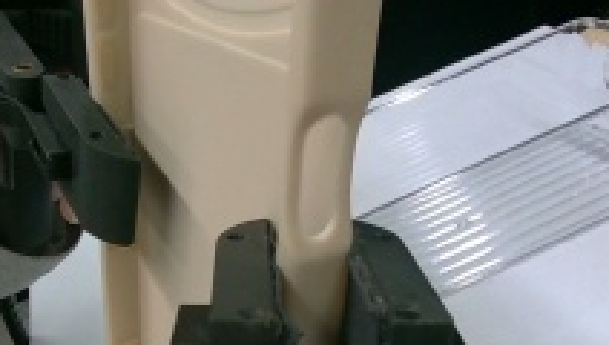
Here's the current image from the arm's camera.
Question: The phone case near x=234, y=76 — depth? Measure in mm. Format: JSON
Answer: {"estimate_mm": 104}

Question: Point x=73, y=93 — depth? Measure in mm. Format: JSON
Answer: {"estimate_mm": 158}

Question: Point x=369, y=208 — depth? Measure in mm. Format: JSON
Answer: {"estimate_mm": 426}

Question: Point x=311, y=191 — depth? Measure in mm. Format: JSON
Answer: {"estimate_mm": 83}

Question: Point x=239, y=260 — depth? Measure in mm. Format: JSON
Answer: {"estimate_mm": 86}

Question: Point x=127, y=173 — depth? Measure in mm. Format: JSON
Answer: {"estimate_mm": 141}

